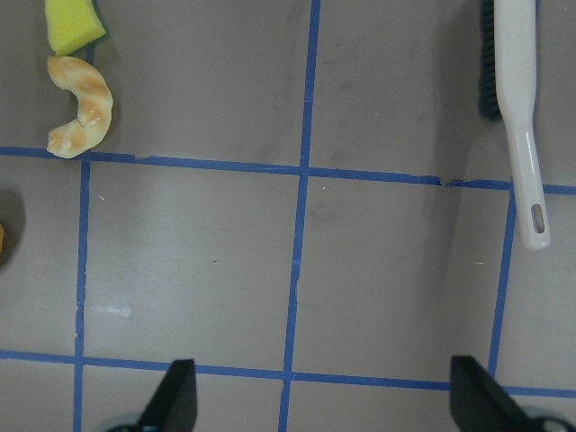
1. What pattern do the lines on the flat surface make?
The lines make a grid of squares.
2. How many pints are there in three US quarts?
There are six pints in three US quarts.
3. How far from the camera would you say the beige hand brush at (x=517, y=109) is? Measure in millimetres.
About 401 millimetres.
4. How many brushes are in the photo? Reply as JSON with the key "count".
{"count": 1}
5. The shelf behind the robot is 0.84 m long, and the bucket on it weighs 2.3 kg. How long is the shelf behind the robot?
The shelf is 0.84 m long.
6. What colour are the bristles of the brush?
The bristles are black.
